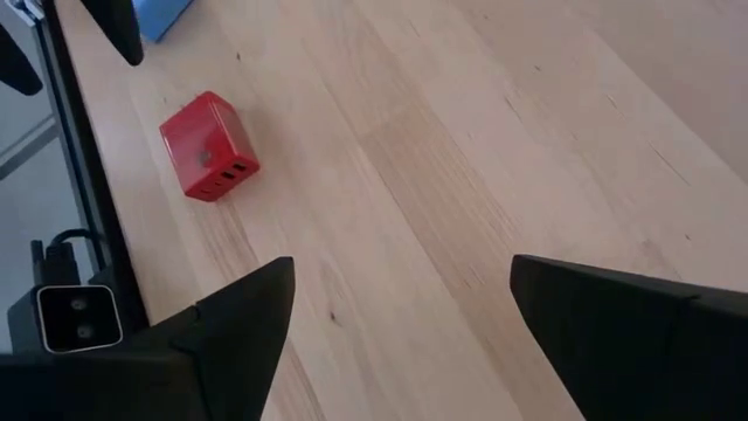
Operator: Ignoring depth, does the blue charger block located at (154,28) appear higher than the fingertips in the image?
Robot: yes
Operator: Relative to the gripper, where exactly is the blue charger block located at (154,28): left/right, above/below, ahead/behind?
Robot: 18.5 cm left; 8.5 cm up; 23.6 cm forward
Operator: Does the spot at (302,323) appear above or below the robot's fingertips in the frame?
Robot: below
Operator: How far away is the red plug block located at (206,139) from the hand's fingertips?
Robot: 18.4 cm
